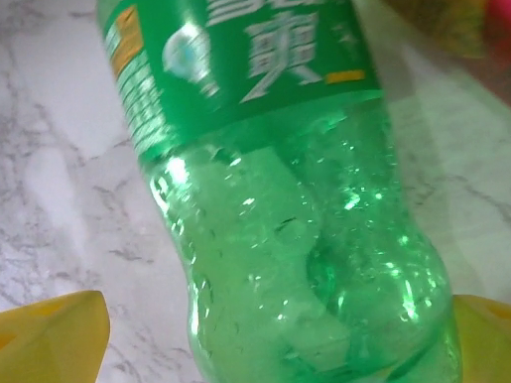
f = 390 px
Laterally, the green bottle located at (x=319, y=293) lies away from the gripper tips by 0.9 cm right.
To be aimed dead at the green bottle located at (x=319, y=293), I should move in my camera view up.
